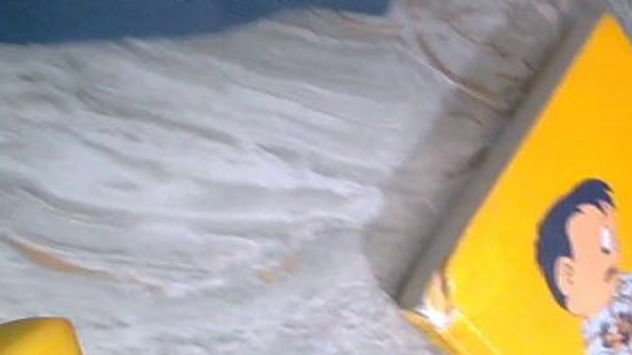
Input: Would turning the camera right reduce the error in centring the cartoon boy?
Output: Yes.
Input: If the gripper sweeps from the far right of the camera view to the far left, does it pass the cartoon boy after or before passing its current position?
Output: Before.
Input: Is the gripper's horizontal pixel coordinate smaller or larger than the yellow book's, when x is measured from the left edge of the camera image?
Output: Smaller.
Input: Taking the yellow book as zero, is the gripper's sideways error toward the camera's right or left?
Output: Left.
